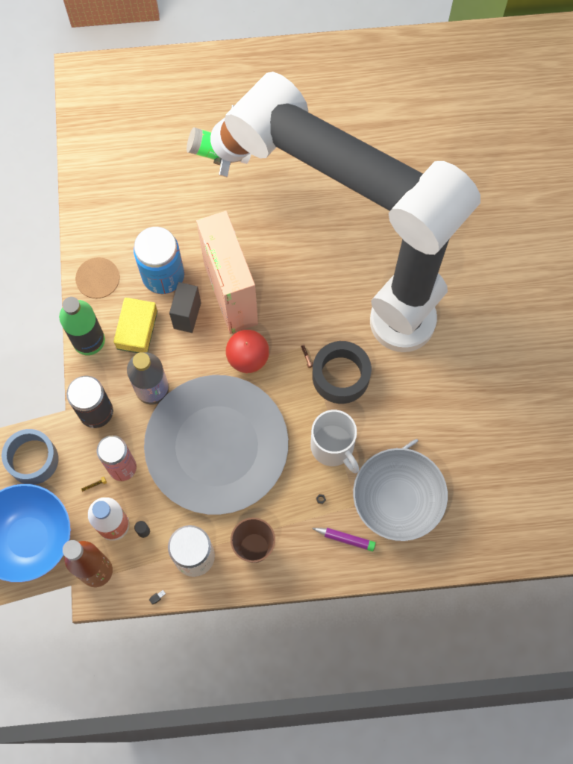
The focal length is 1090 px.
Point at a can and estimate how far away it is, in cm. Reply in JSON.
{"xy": [116, 458], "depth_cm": 190.0}
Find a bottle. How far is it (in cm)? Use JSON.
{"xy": [81, 326], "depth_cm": 197.6}
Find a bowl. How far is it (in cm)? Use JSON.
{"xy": [30, 532], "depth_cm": 199.2}
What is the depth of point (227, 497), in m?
2.003
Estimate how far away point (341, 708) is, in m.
1.411
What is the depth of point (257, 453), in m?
2.037
